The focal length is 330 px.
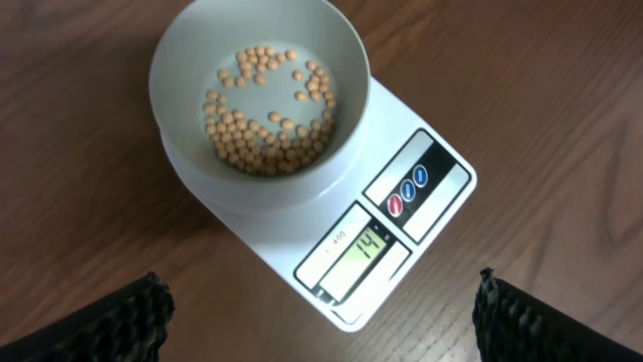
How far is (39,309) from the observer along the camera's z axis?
230 mm

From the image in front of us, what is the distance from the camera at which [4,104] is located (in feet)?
0.84

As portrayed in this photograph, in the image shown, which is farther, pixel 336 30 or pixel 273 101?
pixel 273 101

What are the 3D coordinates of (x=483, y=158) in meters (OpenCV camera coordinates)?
(0.129, -0.018, 0.262)

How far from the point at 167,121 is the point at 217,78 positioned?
0.06 m

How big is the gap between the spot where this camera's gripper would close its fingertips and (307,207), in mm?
132

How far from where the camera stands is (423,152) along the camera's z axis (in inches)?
9.46

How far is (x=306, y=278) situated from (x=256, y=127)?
106 mm

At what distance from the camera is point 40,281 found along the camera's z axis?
0.23 metres

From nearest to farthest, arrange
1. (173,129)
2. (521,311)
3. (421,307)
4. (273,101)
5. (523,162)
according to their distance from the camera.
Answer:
1. (521,311)
2. (173,129)
3. (273,101)
4. (421,307)
5. (523,162)

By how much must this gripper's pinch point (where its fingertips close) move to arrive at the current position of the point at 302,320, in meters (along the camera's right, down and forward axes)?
(-0.014, 0.067, 0.140)

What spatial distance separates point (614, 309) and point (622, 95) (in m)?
0.18

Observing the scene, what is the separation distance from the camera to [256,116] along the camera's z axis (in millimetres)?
217

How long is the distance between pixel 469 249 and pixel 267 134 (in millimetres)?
174

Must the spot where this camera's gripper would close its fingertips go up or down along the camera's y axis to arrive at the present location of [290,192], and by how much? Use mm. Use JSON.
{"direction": "up", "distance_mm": 27}

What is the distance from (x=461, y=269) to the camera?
24.6cm

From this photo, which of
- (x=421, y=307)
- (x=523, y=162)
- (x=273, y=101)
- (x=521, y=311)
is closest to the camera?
(x=521, y=311)

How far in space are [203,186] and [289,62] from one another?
10.3cm

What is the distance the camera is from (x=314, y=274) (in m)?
0.22

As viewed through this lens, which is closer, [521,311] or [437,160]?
[521,311]

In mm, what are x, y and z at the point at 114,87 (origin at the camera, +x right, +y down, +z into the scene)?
(-169, -75, 261)

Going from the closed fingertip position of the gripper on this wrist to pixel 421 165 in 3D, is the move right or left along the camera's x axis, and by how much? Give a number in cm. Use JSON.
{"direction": "right", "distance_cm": 7.3}

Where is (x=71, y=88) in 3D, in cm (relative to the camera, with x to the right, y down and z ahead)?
(-20.3, -7.4, 26.0)

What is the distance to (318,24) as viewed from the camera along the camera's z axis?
0.20 m

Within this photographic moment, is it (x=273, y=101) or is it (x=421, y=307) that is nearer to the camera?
(x=273, y=101)

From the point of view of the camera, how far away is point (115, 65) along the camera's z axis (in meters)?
0.26

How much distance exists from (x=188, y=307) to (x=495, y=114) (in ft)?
0.93
